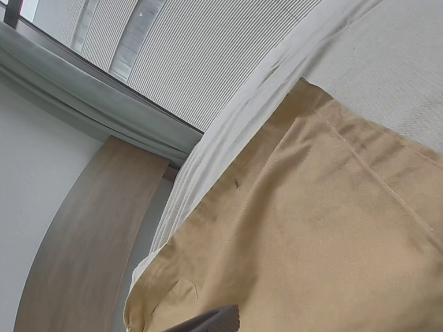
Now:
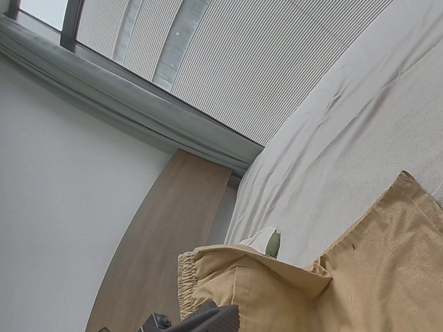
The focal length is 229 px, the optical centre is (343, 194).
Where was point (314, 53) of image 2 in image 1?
[264, 26]
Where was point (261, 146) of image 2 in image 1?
[204, 132]
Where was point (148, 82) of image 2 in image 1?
[84, 59]
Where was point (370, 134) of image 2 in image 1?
hidden
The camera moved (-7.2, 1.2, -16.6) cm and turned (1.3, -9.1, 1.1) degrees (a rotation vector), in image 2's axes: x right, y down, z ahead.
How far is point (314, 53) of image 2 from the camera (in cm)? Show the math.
Same point in image 1: (264, 26)
Lens distortion: too large to triangulate
Depth by eye ≈ 108.9 cm
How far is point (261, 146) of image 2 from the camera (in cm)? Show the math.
Same point in image 1: (204, 132)
Lens distortion: too large to triangulate
Depth by eye ≈ 141.1 cm
